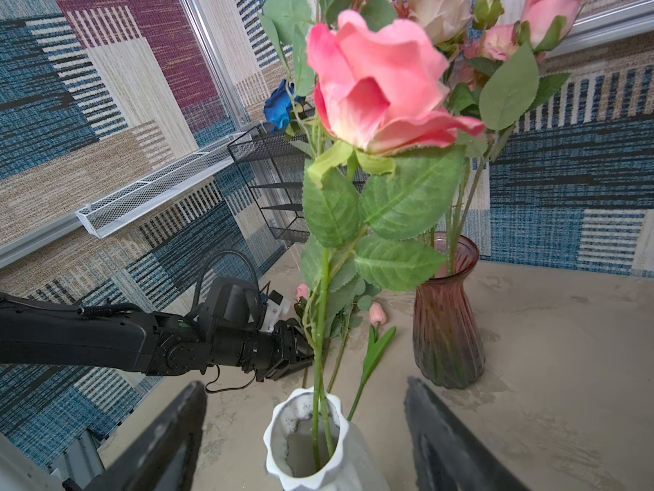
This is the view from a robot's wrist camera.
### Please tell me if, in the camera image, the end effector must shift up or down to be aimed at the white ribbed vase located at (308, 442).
Move down in the image.

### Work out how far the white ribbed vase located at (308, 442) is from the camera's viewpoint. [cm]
Depth: 24.4 cm.

